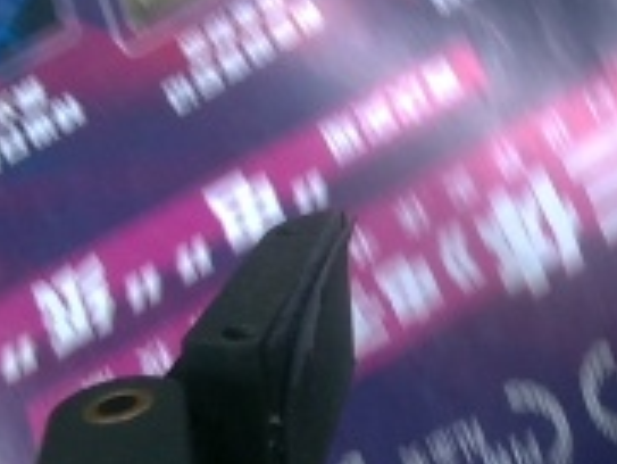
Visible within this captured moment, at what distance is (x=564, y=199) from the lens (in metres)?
0.13

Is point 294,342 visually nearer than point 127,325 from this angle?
Yes

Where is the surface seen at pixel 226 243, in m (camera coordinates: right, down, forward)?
(-0.013, 0.002, 0.135)

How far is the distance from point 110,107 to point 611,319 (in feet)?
0.32

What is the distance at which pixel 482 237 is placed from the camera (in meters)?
0.13

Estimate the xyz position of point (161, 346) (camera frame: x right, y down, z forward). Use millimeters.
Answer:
(-24, 19, 133)

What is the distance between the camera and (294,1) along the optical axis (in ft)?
0.47

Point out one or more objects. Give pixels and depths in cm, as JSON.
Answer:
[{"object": "cover", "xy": [264, 56], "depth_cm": 14.2}]

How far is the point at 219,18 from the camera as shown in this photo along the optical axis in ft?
0.48

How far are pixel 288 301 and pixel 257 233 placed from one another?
58mm

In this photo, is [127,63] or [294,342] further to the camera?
[127,63]

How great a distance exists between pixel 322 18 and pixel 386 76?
0.056ft

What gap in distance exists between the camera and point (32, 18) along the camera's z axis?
15.2 centimetres

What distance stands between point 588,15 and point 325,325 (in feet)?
0.28

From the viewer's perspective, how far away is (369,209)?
0.433 ft

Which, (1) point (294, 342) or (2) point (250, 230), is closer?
(1) point (294, 342)

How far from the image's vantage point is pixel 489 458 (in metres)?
0.12

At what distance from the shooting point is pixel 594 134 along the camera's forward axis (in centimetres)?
12.8
